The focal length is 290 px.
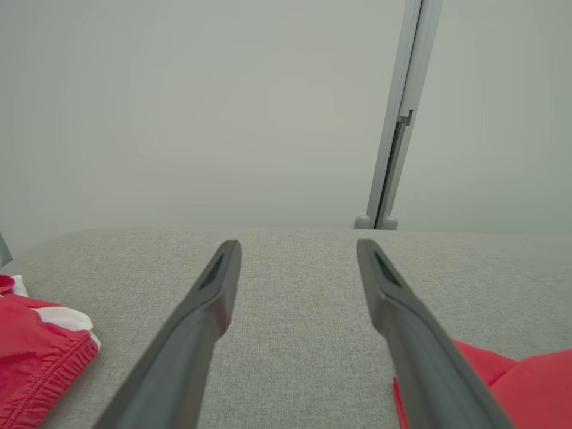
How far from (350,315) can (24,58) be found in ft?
2.572

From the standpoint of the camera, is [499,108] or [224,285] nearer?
[224,285]

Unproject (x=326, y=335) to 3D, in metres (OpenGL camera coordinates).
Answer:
(0.033, -0.100, -0.234)

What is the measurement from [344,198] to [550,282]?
18.77 inches

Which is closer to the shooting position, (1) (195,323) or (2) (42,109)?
(1) (195,323)

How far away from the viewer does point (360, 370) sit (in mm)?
205

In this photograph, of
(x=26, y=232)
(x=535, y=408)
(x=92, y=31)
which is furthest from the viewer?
(x=26, y=232)

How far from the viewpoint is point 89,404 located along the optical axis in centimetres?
18.5

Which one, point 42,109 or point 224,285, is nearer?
point 224,285

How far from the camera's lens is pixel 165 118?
2.149 feet

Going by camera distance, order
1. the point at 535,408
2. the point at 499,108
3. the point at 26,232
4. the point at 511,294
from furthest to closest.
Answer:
1. the point at 26,232
2. the point at 499,108
3. the point at 511,294
4. the point at 535,408

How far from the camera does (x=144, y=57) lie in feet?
1.979

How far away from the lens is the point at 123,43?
59.2 cm

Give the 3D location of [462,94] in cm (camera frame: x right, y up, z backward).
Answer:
(39.1, 26.8, -62.8)

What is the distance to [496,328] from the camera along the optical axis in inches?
9.42

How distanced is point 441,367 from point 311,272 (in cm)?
25.8

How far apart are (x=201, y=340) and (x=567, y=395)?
0.763 feet

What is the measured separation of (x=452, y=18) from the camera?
1.859 feet

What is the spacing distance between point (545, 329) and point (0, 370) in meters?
0.414

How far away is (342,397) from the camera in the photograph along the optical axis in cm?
18.8

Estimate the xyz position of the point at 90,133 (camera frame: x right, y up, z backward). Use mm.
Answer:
(-429, 178, -667)

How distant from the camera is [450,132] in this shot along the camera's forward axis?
0.665m

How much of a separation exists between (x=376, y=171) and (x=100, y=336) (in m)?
0.639
